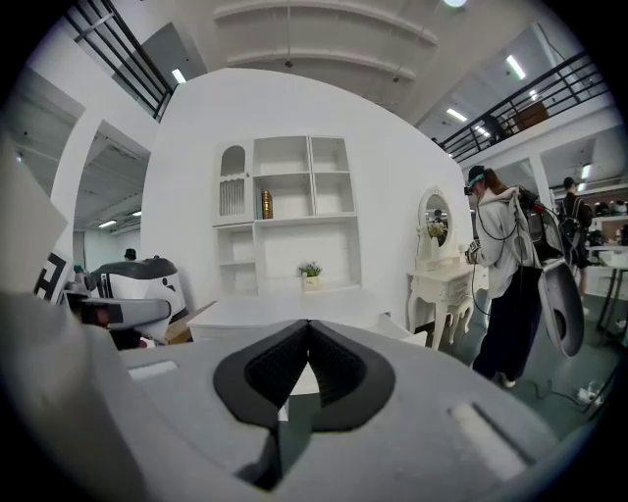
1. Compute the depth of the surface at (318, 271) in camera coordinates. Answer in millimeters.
About 1086 mm
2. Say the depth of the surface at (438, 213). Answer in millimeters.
About 1369 mm
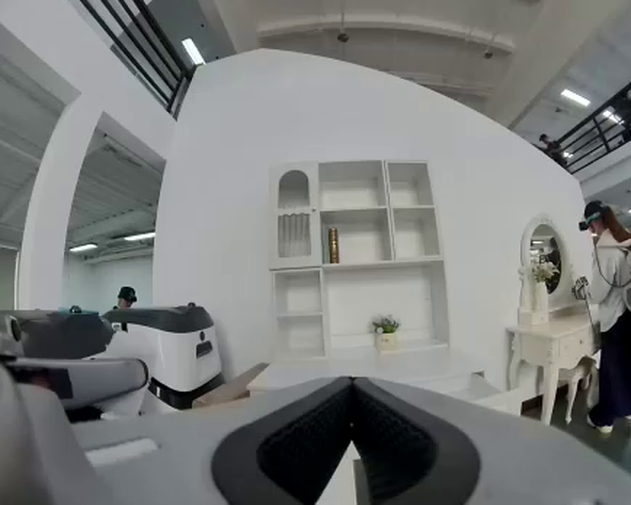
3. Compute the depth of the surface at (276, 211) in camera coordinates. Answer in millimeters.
About 1264 mm
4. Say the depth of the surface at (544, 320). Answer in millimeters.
About 985 mm
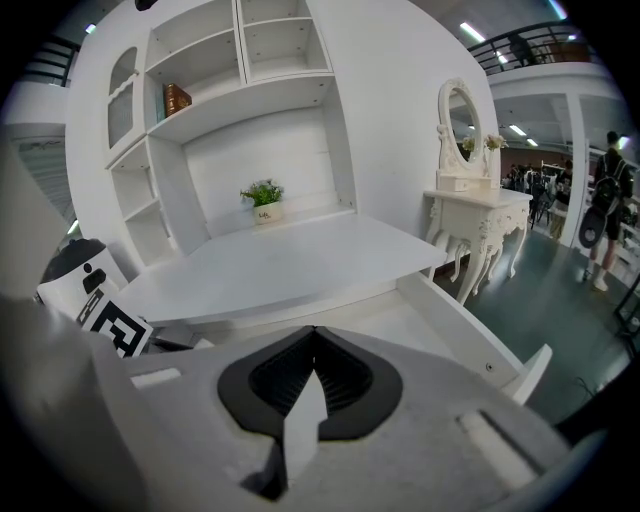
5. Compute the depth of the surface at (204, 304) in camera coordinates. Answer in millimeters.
About 211 mm
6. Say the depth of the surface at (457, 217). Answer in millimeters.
About 654 mm
